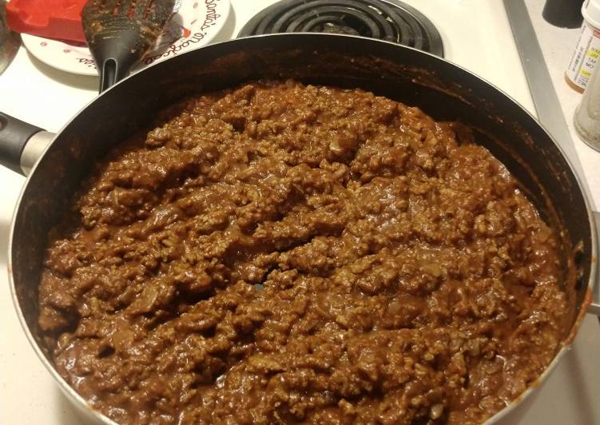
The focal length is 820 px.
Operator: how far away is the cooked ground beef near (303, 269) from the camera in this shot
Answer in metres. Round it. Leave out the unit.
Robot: 0.45
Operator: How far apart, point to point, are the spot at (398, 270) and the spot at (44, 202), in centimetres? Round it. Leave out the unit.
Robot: 19
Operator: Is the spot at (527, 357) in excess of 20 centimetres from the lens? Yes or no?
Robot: yes
